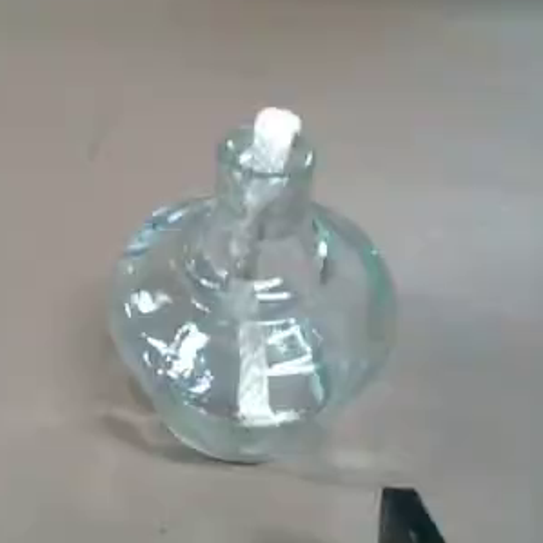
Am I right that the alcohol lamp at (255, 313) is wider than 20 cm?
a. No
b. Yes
a.

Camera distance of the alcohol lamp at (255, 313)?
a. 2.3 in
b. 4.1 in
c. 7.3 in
c.

